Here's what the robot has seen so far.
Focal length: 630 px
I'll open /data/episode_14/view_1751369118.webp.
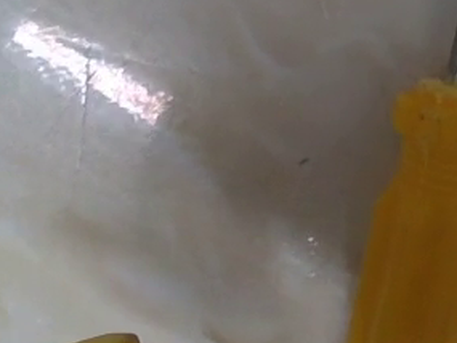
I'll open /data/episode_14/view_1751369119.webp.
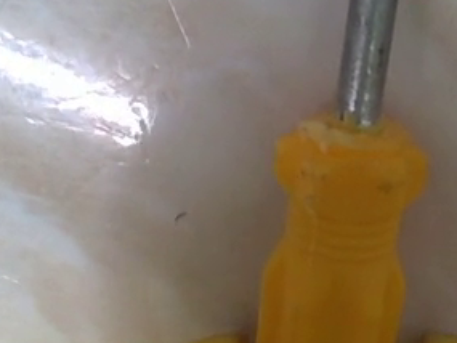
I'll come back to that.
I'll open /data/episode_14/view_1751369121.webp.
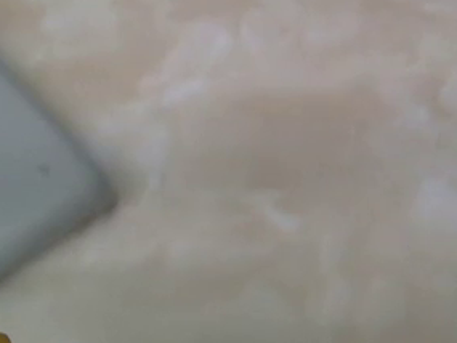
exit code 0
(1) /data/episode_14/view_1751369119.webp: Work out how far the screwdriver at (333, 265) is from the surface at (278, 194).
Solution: Approximately 14mm
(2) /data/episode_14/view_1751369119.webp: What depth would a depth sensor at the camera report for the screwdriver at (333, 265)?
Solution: Approximately 74mm
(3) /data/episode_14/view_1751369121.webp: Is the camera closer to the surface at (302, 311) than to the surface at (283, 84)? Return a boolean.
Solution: True
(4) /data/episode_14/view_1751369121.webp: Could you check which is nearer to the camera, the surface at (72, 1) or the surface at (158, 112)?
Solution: The surface at (158, 112)
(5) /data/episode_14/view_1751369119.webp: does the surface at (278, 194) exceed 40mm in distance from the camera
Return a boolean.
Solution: True
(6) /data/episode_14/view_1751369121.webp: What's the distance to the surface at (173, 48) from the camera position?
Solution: Approximately 234mm
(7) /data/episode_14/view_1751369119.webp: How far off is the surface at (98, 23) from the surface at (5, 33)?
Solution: Approximately 12mm
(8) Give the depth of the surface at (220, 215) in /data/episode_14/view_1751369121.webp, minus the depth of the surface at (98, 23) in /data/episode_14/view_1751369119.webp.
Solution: 110mm
